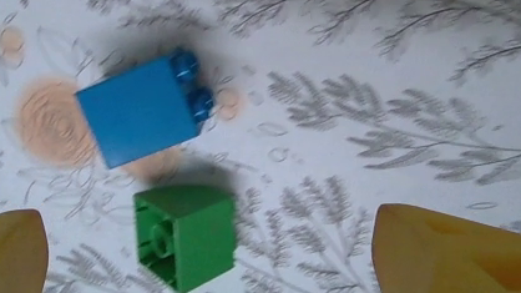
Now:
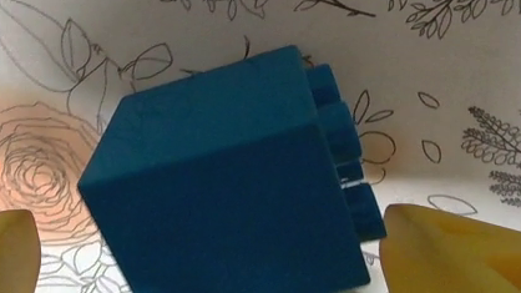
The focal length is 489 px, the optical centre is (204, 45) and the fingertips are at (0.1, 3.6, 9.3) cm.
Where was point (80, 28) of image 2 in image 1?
[80, 44]
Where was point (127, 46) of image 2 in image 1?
[102, 51]
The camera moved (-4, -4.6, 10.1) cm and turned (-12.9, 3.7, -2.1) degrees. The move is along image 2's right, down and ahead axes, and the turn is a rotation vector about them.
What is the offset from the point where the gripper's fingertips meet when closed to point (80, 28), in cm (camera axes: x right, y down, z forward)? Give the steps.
In image 1: (80, 44)
Lens distortion: small
Without the rotation = (80, 44) rotated by (12.9, -3.7, 2.1) degrees = (44, -75)
Parallax in y = -75 - 28 = -103 px
Pixels from centre = -75 - 45 = -120 px
Depth = (focal length * move down - pixels from centre * move ahead) / parallax = (489 * (-4.6) - (-120) * 10.1) / (-103) = (-2249.4 - (-1212)) / (-103) = -1037.4 / (-103) = 10.1 cm
Right of the camera = (x - centre x) * depth / focal length = (80 - 204) * 10.1 / 489 = -2.6 cm
Down from the camera = (y - centre y) * depth / focal length = (28 - 45) * 10.1 / 489 = -0.4 cm
Offset = (right, down, depth) - fingertips = (-2.6, -0.4, 10.1) - (0.1, 3.6, 9.3) = (-2.7, -4.0, 0.8) cm
Between the fingers? no
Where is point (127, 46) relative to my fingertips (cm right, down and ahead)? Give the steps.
In image 1: (102, 51)
Lens distortion: small
Without the rotation = (102, 51) rotated by (12.9, -3.7, 2.1) degrees = (67, -66)
Parallax in y = -66 - 46 = -112 px
Pixels from centre = -66 - 45 = -111 px
Depth = (focal length * move down - pixels from centre * move ahead) / parallax = (489 * (-4.6) - (-111) * 10.1) / (-112) = (-2249.4 - (-1121.1)) / (-112) = -1128.3 / (-112) = 10.1 cm
Right of the camera = (x - centre x) * depth / focal length = (127 - 204) * 10.1 / 489 = -1.6 cm
Down from the camera = (y - centre y) * depth / focal length = (46 - 45) * 10.1 / 489 = 0.0 cm
Offset = (right, down, depth) - fingertips = (-1.6, 0.0, 10.1) - (0.1, 3.6, 9.3) = (-1.7, -3.6, 0.8) cm
Between the fingers? no
